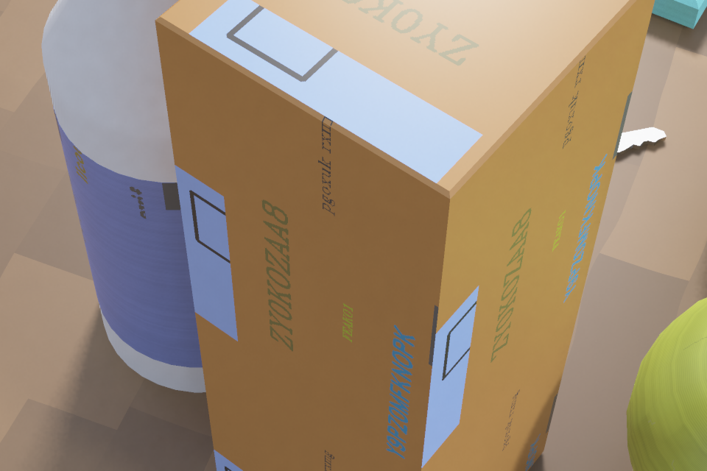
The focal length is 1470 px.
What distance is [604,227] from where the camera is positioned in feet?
1.615

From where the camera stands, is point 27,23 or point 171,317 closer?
point 171,317

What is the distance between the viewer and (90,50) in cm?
35.2

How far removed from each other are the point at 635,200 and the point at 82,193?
0.650ft

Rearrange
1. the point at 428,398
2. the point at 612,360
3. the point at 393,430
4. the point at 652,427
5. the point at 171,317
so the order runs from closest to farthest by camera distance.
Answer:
the point at 428,398, the point at 393,430, the point at 652,427, the point at 171,317, the point at 612,360

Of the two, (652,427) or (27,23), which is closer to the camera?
(652,427)

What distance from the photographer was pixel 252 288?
1.069 ft

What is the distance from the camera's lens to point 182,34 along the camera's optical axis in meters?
0.273

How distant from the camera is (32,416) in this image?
0.447 metres

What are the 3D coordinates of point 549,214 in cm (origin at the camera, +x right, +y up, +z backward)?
(4.1, 0.4, -30.8)

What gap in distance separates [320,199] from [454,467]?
105 mm

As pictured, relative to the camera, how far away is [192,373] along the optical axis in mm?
444

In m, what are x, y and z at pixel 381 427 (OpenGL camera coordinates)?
(0.006, -0.043, -0.330)

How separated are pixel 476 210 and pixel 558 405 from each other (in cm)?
19.8

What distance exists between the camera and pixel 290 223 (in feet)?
0.965

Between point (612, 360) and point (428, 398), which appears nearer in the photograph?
point (428, 398)

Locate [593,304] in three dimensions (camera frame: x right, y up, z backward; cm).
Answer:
(7.7, -2.2, -47.4)

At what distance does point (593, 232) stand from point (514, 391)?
47 mm

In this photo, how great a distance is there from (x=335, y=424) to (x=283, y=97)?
108mm

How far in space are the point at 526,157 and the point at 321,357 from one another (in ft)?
0.254

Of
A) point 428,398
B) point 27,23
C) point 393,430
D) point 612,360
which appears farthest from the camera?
point 27,23

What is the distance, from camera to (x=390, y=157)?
10.06 inches

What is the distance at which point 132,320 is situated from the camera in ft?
1.409
